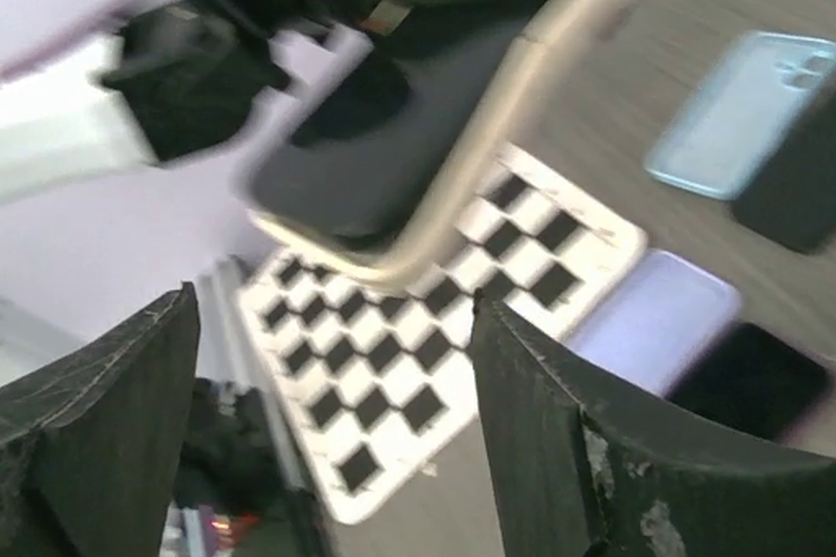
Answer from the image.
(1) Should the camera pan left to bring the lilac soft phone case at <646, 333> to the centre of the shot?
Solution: No
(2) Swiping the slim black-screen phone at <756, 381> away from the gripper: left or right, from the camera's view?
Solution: Right
